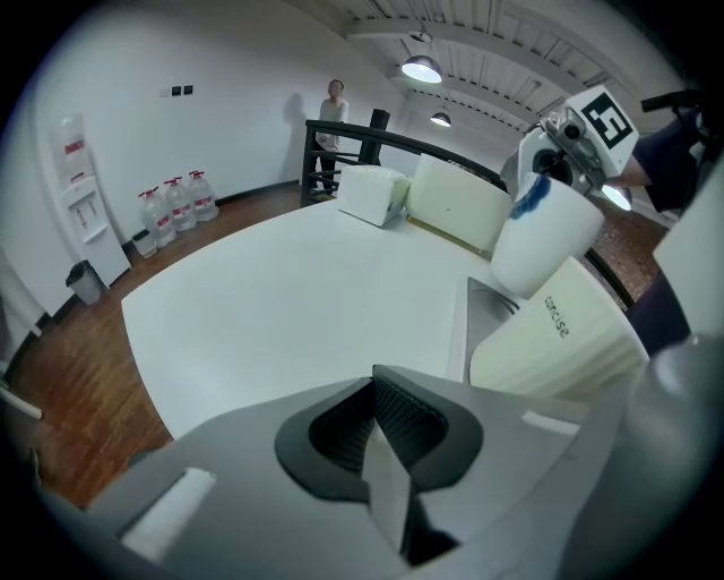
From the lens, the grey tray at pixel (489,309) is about 0.169 m away.
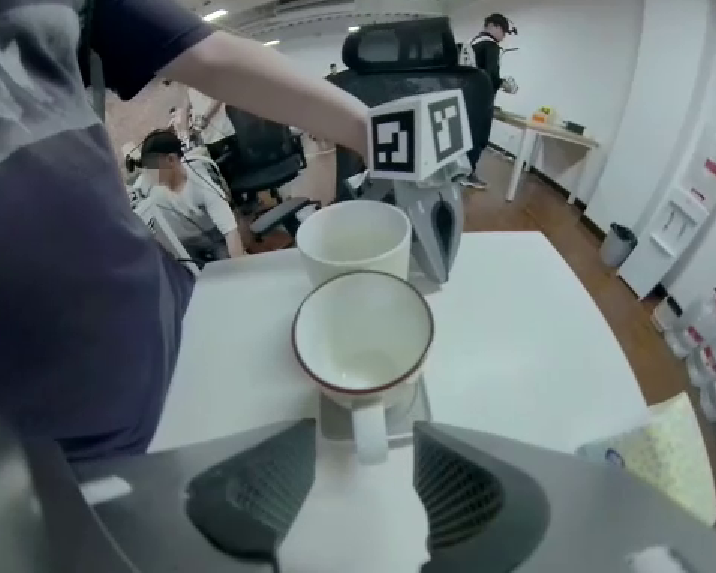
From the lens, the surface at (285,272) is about 0.328 m away.
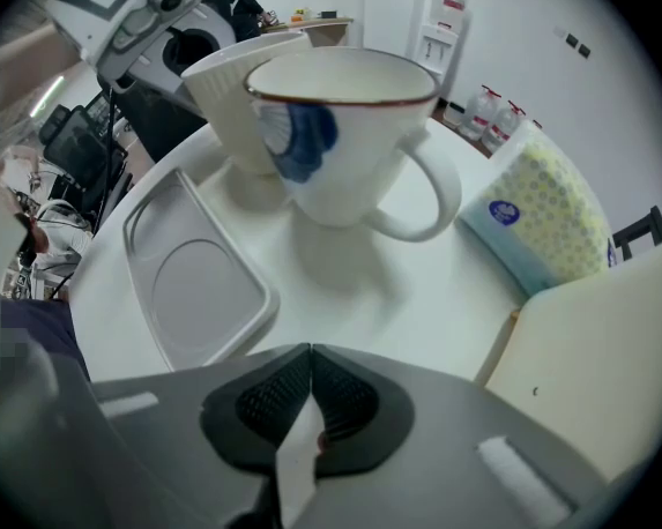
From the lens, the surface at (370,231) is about 0.129 m away.
